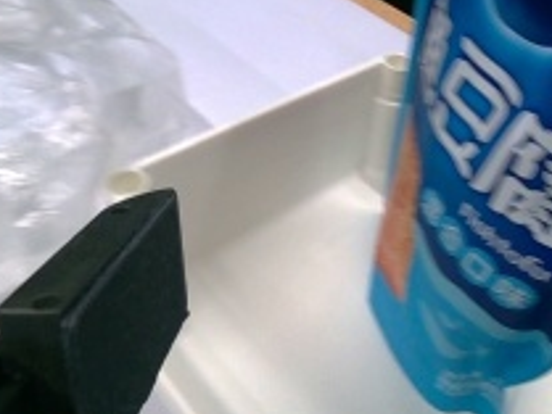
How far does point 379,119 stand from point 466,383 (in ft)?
0.563

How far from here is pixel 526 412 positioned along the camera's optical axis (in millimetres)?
269

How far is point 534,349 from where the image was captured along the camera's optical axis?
0.197 meters

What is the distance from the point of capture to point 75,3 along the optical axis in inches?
14.49

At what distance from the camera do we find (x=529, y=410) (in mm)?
270

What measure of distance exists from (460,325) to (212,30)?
1.228ft

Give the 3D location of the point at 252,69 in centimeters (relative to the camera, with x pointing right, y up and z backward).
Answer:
(-1.8, 11.1, -46.4)

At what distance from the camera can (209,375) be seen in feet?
0.928

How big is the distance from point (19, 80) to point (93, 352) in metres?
0.400

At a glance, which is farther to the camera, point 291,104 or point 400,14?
point 400,14

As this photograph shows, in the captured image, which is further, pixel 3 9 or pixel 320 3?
pixel 320 3

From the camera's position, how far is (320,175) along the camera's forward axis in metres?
0.355

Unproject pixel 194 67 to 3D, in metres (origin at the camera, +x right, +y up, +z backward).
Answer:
(-0.063, 0.112, -0.463)

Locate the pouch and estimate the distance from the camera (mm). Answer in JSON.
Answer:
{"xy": [532, 167], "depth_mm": 157}

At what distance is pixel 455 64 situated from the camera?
16.7 centimetres

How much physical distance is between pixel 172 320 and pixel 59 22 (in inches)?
13.73

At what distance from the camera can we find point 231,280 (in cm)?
32.0

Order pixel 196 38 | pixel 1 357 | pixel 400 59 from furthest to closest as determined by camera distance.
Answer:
pixel 196 38 → pixel 400 59 → pixel 1 357

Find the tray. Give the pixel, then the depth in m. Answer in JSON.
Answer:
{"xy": [281, 151], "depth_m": 0.319}
